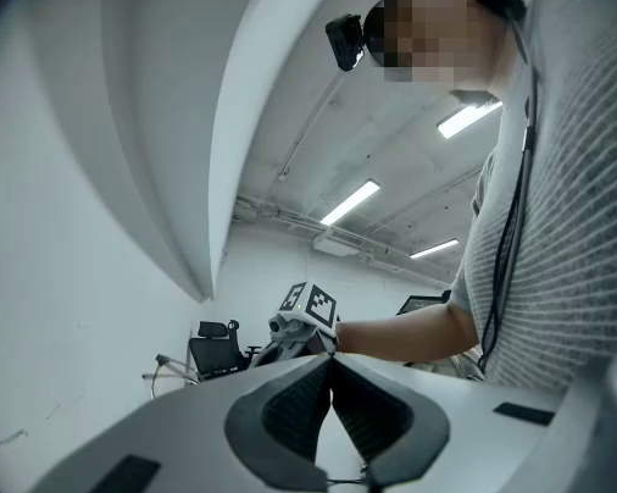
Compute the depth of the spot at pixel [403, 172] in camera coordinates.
Roughly 8.7 ft from the viewpoint.
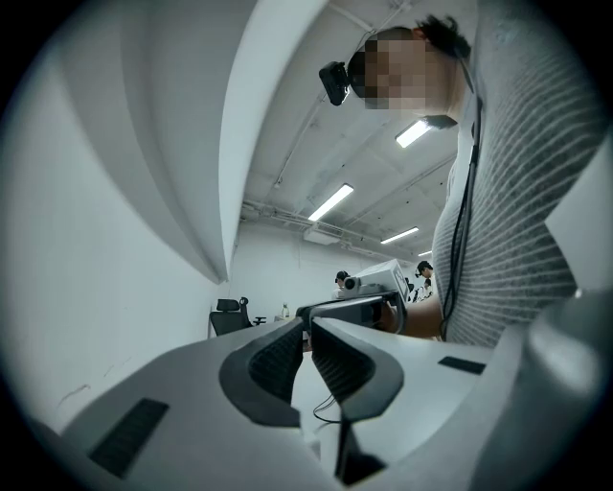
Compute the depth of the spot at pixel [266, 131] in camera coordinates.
Roughly 5.7 ft from the viewpoint.
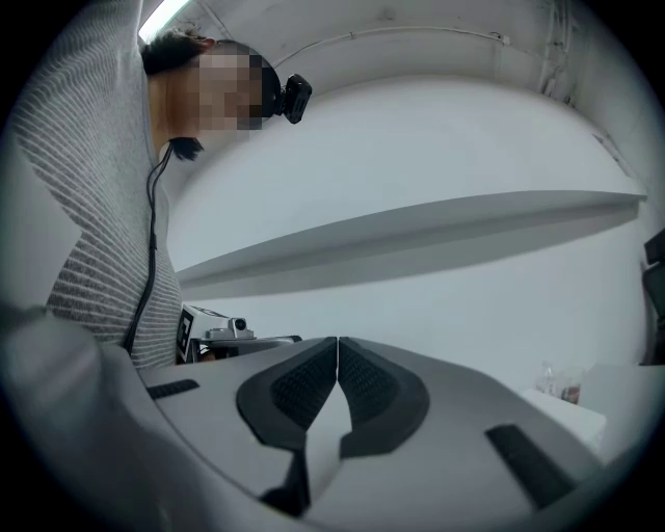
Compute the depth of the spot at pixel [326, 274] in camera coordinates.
Roughly 2.1 ft from the viewpoint.
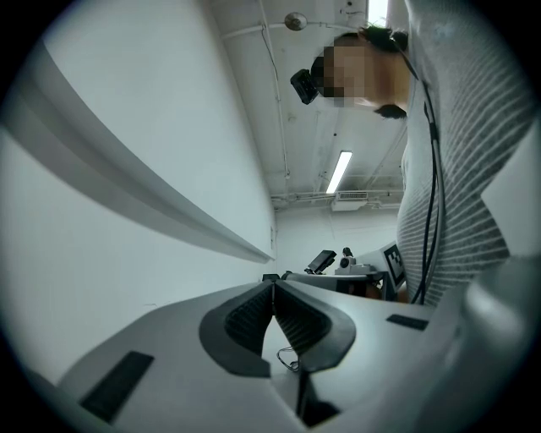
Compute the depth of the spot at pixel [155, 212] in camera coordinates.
Roughly 1.7 ft from the viewpoint.
